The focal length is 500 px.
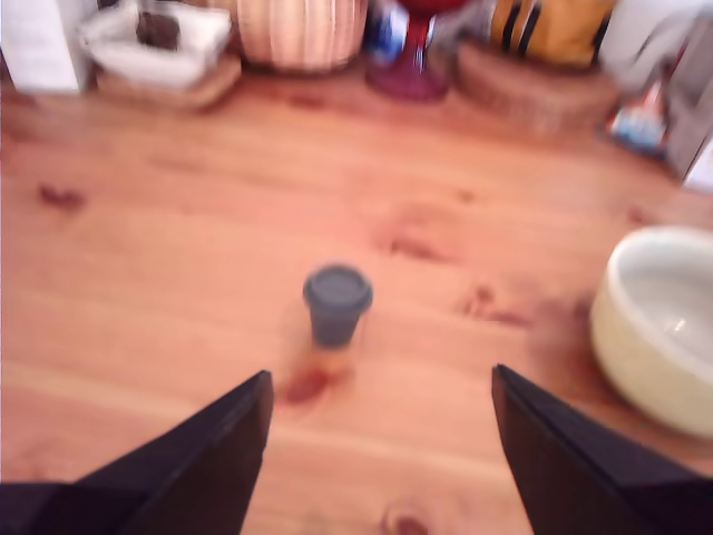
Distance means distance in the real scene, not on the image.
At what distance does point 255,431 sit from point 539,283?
290mm

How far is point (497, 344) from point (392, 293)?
7.4cm

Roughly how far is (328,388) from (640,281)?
0.692ft

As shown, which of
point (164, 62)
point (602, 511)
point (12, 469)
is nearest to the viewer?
point (602, 511)

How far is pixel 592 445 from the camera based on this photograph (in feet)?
0.29

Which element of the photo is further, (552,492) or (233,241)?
(233,241)

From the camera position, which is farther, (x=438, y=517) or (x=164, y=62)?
(x=164, y=62)

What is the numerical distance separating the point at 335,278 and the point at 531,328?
143 millimetres

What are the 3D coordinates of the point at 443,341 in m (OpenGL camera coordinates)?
(0.052, -0.047, -0.311)

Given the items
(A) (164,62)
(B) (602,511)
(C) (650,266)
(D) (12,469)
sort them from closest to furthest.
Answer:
(B) (602,511) → (D) (12,469) → (C) (650,266) → (A) (164,62)

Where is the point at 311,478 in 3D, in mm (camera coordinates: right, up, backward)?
(-23, -101, -239)

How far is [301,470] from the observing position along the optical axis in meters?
0.24

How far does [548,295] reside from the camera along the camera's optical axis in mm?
354

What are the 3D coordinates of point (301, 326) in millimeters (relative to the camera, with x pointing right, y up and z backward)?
(-36, -37, -307)

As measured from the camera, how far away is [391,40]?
0.58 metres

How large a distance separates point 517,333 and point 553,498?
9.22 inches

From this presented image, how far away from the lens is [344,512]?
0.23 meters

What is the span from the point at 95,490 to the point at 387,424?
0.21 meters

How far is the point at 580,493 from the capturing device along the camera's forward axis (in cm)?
8.7

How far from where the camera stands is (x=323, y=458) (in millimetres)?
247

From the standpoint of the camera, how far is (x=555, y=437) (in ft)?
0.31

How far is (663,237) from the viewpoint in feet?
1.02

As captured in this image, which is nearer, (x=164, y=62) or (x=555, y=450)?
(x=555, y=450)
